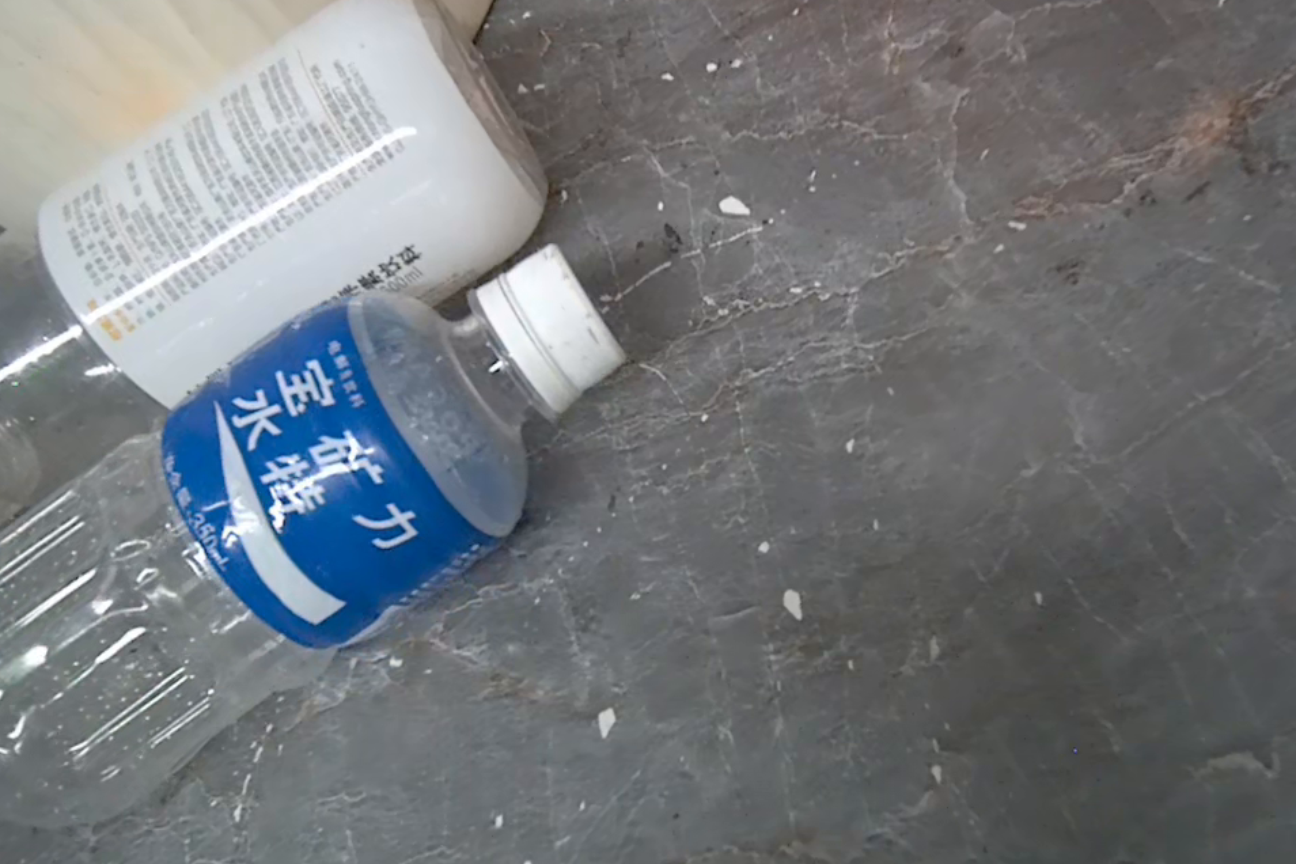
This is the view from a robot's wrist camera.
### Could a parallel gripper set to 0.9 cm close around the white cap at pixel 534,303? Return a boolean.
false

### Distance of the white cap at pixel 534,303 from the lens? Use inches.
7.8

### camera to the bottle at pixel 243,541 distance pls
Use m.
0.182

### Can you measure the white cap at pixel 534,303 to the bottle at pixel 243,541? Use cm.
7.3

